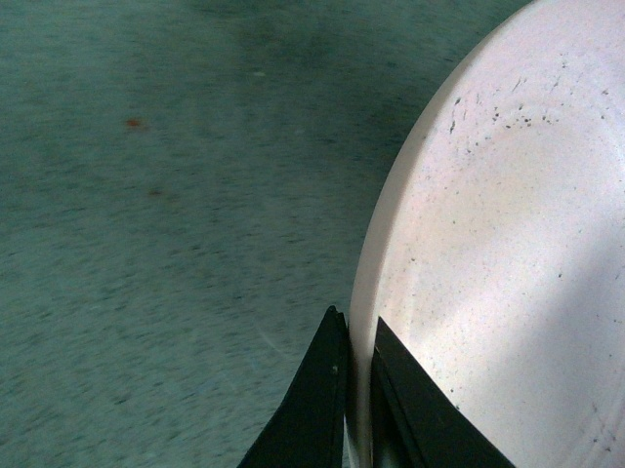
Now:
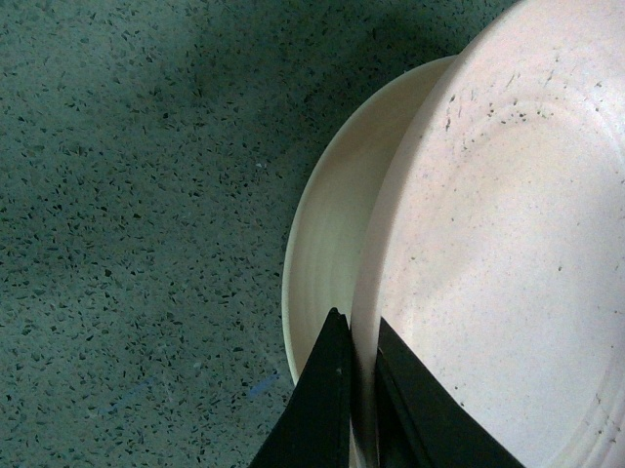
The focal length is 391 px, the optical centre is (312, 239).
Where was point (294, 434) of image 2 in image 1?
on the gripper
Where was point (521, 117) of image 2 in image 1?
moved
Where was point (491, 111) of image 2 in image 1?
moved
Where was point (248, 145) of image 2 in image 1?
hidden
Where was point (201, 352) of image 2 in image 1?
hidden
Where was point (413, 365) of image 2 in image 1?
on the gripper
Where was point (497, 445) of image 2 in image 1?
on the gripper
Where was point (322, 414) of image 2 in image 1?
on the gripper
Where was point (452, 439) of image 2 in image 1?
on the gripper
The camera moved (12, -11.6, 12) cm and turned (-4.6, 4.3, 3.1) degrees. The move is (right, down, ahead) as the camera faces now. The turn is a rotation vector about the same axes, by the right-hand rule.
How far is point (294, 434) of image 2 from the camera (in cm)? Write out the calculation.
In image 1: it moves with the camera, so can't triangulate
Depth by eye ≈ 6.1 cm
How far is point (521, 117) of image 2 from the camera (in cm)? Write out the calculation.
In image 1: it moved, so can't triangulate
Depth by eye ≈ 13.6 cm
